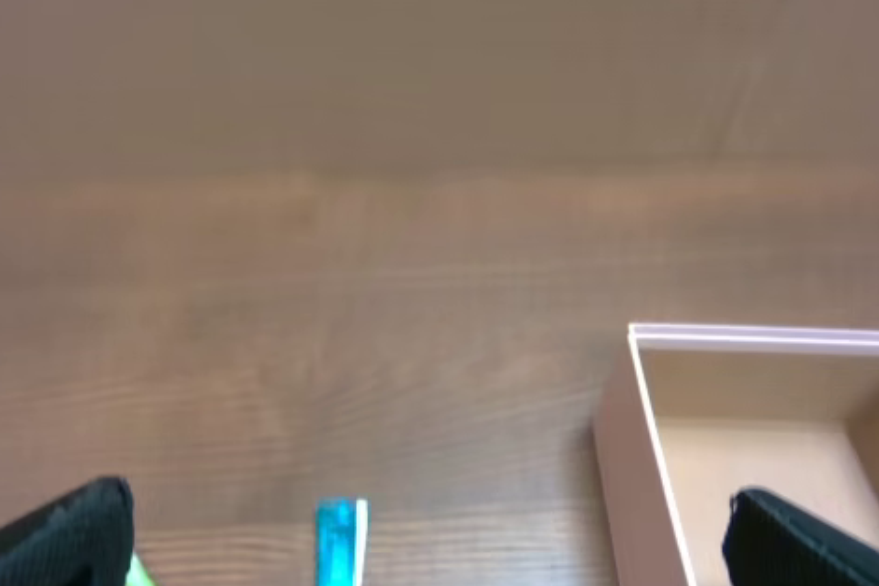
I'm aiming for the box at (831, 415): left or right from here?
Right, judging by the image.
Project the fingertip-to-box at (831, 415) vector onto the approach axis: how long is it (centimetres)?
About 27.6 cm.
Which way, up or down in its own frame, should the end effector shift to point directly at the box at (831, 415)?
You'd move down.
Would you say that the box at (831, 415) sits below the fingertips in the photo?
No.
